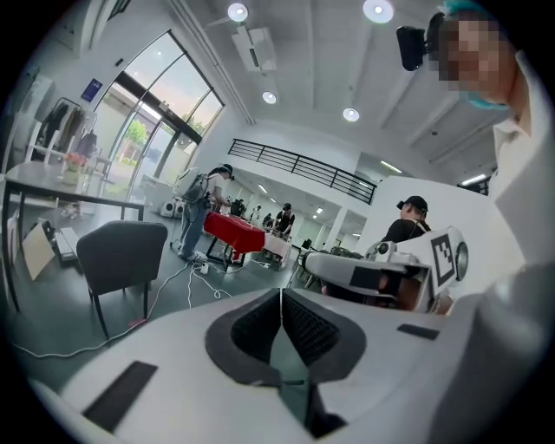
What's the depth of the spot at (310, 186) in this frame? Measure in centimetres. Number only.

454

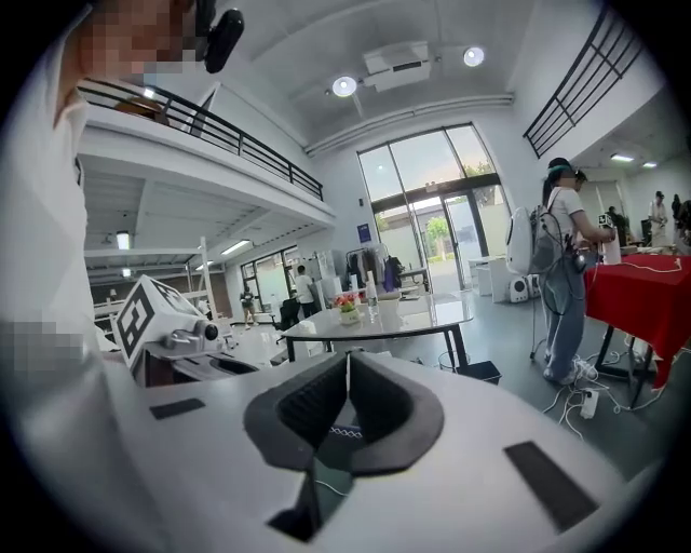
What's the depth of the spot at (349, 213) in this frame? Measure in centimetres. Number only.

429

